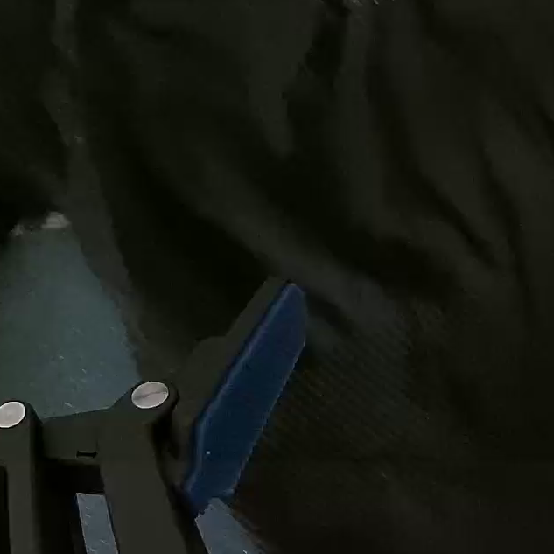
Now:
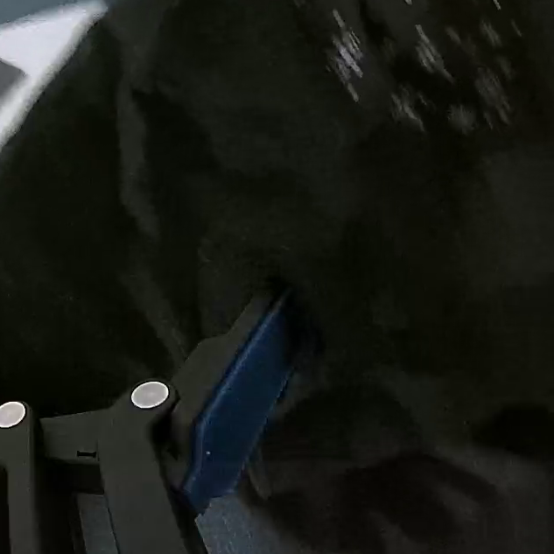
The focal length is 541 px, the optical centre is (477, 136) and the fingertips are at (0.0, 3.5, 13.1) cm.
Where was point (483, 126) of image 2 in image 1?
[370, 4]
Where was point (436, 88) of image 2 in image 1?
out of view
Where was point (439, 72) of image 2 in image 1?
out of view
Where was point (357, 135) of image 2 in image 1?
out of view
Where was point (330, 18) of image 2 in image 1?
out of view
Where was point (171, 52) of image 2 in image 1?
out of view
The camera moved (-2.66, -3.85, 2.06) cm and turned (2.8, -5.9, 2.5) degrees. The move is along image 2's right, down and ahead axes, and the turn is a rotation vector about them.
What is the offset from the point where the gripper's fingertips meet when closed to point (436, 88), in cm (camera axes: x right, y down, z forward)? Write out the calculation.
In image 1: out of view, so can't triangulate
Depth by eye ≈ 19.4 cm
Right of the camera = (x - centre x) * depth / focal length = (436 - 477) * 19.4 / 541 = -1.5 cm
Down from the camera = (y - centre y) * depth / focal length = (88 - 136) * 19.4 / 541 = -1.7 cm
Offset = (right, down, depth) - fingertips = (-1.5, -1.7, 19.4) - (0.0, 3.5, 13.1) = (-1.5, -5.2, 6.3) cm
Is that point where the fingertips would close? no
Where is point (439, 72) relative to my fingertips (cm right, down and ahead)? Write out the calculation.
In image 1: out of view, so can't triangulate
Depth by eye ≈ 19.9 cm
Right of the camera = (x - centre x) * depth / focal length = (439 - 477) * 19.9 / 541 = -1.4 cm
Down from the camera = (y - centre y) * depth / focal length = (72 - 136) * 19.9 / 541 = -2.4 cm
Offset = (right, down, depth) - fingertips = (-1.4, -2.4, 19.9) - (0.0, 3.5, 13.1) = (-1.4, -5.9, 6.8) cm
Is that point where the fingertips would close? no
